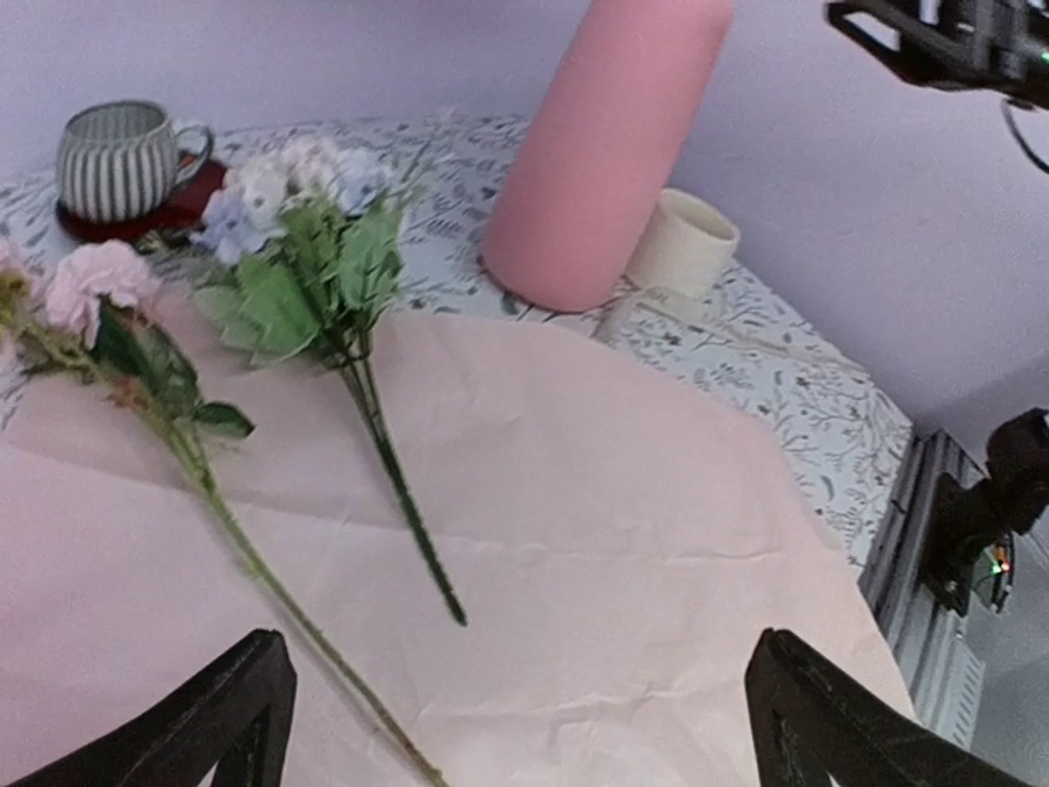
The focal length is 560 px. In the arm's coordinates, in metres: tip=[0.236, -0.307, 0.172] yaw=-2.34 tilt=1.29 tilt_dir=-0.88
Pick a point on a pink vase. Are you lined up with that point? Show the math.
Pink vase: at (610, 130)
Going straight down, the gripper lands at: (393, 766)
Offset right in the image ≈ 0.059 m
Offset up in the image ≈ 0.333 m
Image right, in the arm's axes = (cos(yaw), sin(yaw)) = (cos(-2.34), sin(-2.34)) = (-0.696, -0.718)
Image up, in the arm's axes = (-sin(yaw), cos(yaw)) = (0.718, -0.696)
Move = offset right · image right + offset up · image up = 0.059 · (-0.696, -0.718) + 0.333 · (0.718, -0.696) = (0.198, -0.274) m
New position = tip + move = (0.236, -0.307) + (0.198, -0.274) = (0.434, -0.581) m
Distance to move = √(0.198² + (-0.274)²) = 0.338 m
Lined up (within 0.02 m)? 0.338 ≥ 0.02, so no
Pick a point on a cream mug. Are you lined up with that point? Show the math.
Cream mug: at (118, 151)
Going straight down, the gripper lands at: (393, 766)
Offset right in the image ≈ -0.266 m
Offset up in the image ≈ 0.292 m
Image right, in the arm's axes = (cos(yaw), sin(yaw)) = (cos(-2.34), sin(-2.34)) = (-0.696, -0.718)
Image up, in the arm's axes = (-sin(yaw), cos(yaw)) = (0.718, -0.696)
Move = offset right · image right + offset up · image up = -0.266 · (-0.696, -0.718) + 0.292 · (0.718, -0.696) = (0.395, -0.012) m
New position = tip + move = (0.236, -0.307) + (0.395, -0.012) = (0.631, -0.319) m
Distance to move = √(0.395² + (-0.012)²) = 0.395 m
Lined up (within 0.02 m)? 0.395 ≥ 0.02, so no
